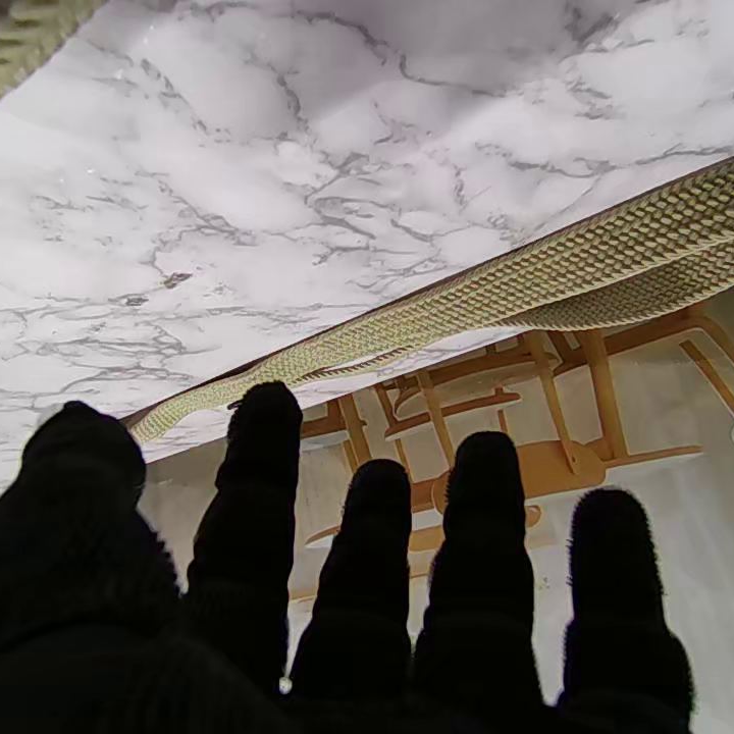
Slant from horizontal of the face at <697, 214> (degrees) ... 66
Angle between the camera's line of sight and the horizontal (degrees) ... 15
